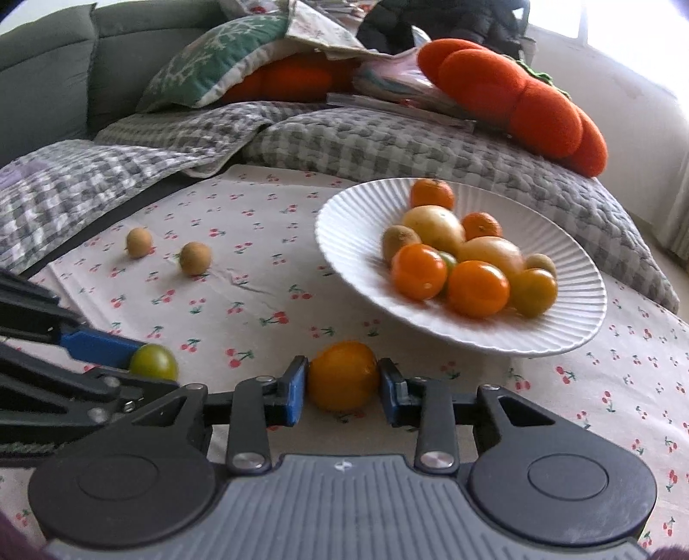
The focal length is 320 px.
> So how much further back is the surface at 593,129 than the surface at 597,255, then (cm)? Return JSON.
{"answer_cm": 6.3}
> Which is closer to the camera if you compare the surface at 394,38 and the surface at 222,253? Return JSON.
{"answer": "surface at 222,253"}
> Quick one: depth of the surface at 144,299 (cm)? Return JSON.
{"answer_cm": 20.2}
> What is the distance between the camera and the surface at 496,163 (cm)? Return JSON.
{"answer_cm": 31.4}
> How far is the surface at 525,49 from me, looking through this camera (cm)? Return JSON.
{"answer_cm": 70.3}
> The surface at 525,49 is how far from the surface at 222,253 (cm)? Return JSON.
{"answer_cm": 115.4}
